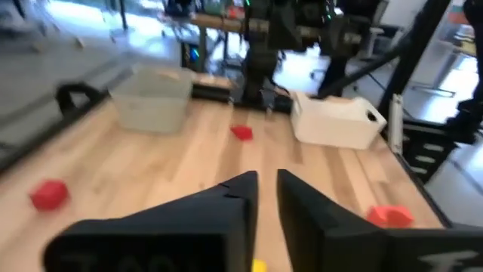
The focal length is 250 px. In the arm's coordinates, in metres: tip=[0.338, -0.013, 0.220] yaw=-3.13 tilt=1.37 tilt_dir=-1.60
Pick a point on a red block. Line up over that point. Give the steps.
Red block: pixel (49, 195)
Where the gripper would land: below the picture
Offset right in the picture ≈ -0.243 m
Offset up in the picture ≈ 0.156 m
Picture right, in the arm's axes = (cos(yaw), sin(yaw)) = (cos(-3.13), sin(-3.13)) = (-1.000, -0.012)
Picture up, in the arm's axes = (-sin(yaw), cos(yaw)) = (0.012, -1.000)
Move = offset right × picture right + offset up × picture up = -0.243 × (-1.000, -0.012) + 0.156 × (0.012, -1.000) = (0.245, -0.153) m
Target = tip + move = (0.338, -0.013) + (0.245, -0.153) = (0.583, -0.166) m
Length of the move = √(0.245² + (-0.153)²) = 0.289 m
Lined up to begin with (within 0.02 m)? 0.289 ≥ 0.02, so no
